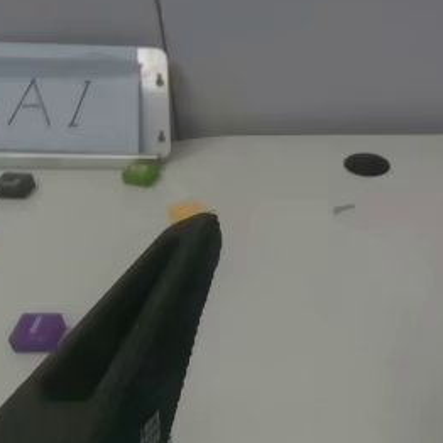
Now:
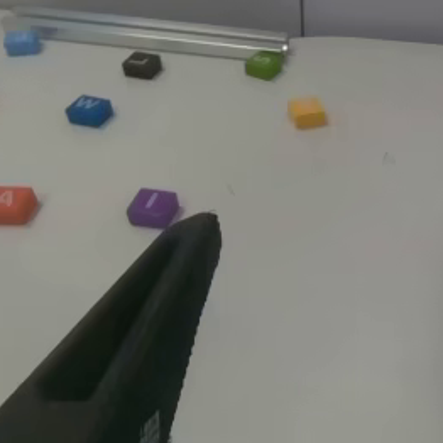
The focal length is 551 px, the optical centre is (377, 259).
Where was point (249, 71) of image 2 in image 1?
[127, 180]
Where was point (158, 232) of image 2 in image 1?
[44, 356]
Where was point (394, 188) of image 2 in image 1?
[279, 278]
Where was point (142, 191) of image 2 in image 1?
[25, 317]
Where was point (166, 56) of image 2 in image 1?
[38, 173]
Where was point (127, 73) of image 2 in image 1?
out of view
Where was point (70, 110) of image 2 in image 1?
out of view
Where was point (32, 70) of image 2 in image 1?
out of view
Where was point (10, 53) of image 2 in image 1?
out of view
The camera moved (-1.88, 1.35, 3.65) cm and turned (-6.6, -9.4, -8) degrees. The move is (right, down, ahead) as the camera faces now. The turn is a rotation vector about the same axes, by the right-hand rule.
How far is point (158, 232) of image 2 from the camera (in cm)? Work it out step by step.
In image 1: (44, 356)
Lens distortion: small
Without the rotation = (44, 356) rotated by (6.6, 9.4, 8) degrees = (154, 250)
Disparity in y = 250 - 232 = 18 px
Pixels from centre = 250 - 259 = -9 px
Depth = (focal length · move down - pixels from centre · move ahead) / disparity = (551 · 1.35 - (-9) · 3.65) / 18 = (743.85 - (-32.85)) / 18 = 776.7 / 18 = 43.2 cm
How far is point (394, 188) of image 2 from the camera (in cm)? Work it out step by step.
In image 1: (279, 278)
Lens distortion: small
Without the rotation = (279, 278) rotated by (6.6, 9.4, 8) degrees = (373, 207)
Disparity in x = 373 - 394 = -21 px
Pixels from centre = 373 - 377 = -4 px
Depth = (focal length · move right - pixels from centre · move ahead) / disparity = (551 · (-1.88) - (-4) · 3.65) / (-21) = (-1035.88 - (-14.6)) / (-21) = -1021.28 / (-21) = 48.6 cm
